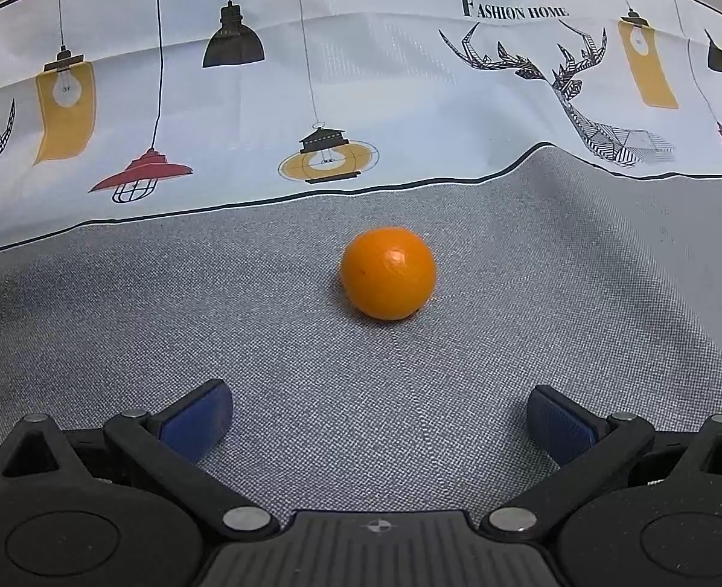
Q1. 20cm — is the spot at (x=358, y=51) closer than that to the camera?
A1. nope

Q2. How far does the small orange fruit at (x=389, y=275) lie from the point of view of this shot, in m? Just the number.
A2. 0.173

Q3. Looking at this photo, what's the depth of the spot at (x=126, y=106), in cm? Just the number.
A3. 34.6

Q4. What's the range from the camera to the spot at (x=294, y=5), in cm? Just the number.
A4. 35.7

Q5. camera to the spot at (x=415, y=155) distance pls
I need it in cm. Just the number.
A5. 29.1

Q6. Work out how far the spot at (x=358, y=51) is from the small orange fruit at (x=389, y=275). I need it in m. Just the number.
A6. 0.291

